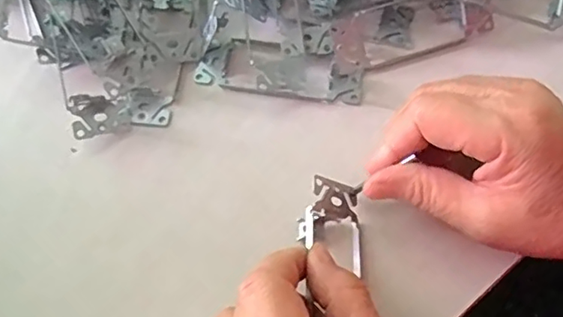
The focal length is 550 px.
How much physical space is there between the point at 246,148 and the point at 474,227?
137 mm

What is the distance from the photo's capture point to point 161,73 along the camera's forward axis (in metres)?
0.348

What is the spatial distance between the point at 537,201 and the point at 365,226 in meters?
0.094

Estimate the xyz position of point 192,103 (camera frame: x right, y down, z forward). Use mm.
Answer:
(-56, -35, 347)

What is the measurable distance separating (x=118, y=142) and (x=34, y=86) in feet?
0.229

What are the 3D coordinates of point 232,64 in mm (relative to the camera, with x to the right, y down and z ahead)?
(-32, -60, 355)

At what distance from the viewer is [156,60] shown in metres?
0.348

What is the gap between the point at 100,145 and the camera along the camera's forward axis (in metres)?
0.337

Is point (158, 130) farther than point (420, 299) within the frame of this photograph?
Yes

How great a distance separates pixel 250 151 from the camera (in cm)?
33.1

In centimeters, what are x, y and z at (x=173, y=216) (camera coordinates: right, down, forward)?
(-6.2, 3.3, 31.8)

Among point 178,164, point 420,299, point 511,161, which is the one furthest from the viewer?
point 178,164

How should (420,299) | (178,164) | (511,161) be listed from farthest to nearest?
(178,164), (420,299), (511,161)

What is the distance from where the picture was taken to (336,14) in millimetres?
359

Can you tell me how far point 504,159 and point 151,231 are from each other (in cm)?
19.2

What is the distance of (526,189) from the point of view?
0.834ft

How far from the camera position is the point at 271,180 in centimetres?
32.5

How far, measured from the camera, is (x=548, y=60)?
347mm

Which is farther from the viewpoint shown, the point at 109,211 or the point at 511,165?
the point at 109,211

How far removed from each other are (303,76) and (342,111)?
33 mm

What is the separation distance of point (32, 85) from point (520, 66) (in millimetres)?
310

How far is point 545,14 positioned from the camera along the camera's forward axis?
1.189 feet

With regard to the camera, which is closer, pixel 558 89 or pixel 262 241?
pixel 262 241
